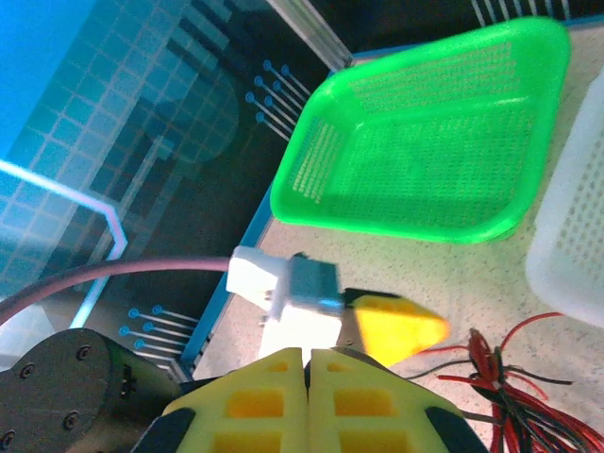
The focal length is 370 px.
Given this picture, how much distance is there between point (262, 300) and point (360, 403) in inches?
4.51

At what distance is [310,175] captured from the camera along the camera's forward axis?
2.026 ft

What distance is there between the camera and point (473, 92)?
492 mm

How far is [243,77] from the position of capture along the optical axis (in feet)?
2.29

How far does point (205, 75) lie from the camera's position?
654mm

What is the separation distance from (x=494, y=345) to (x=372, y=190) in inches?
11.03

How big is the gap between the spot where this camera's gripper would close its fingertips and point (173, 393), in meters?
0.12

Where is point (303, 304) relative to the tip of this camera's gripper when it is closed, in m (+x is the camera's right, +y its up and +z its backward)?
(-0.001, 0.005, -0.057)

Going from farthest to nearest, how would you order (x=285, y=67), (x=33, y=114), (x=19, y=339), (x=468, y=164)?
(x=285, y=67) → (x=19, y=339) → (x=33, y=114) → (x=468, y=164)

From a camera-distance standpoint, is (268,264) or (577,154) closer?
(268,264)

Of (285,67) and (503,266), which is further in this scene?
(285,67)

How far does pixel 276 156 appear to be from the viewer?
785 mm

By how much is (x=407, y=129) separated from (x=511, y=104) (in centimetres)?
14.7

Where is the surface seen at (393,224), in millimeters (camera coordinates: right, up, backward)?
(98, 7, -403)

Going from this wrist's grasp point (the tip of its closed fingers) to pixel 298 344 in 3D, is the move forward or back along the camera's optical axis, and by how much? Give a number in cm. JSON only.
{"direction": "forward", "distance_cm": 6.5}

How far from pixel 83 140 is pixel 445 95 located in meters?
0.55

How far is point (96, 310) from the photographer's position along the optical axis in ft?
2.11

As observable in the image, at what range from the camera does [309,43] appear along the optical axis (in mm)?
760

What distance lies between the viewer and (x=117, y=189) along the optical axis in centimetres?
61.5

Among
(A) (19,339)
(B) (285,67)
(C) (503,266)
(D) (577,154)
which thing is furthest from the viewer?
(B) (285,67)

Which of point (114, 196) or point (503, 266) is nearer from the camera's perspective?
point (503, 266)

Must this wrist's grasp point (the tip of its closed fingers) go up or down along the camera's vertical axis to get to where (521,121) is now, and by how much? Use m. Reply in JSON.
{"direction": "up", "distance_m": 0.169}

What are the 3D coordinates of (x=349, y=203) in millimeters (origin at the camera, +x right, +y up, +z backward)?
(74, 43, -592)

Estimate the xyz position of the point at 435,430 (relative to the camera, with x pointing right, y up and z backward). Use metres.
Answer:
(0.020, -0.031, -0.056)

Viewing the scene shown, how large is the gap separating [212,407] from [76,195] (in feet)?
2.06

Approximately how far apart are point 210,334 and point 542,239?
600mm

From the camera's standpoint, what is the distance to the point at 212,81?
66.5 centimetres
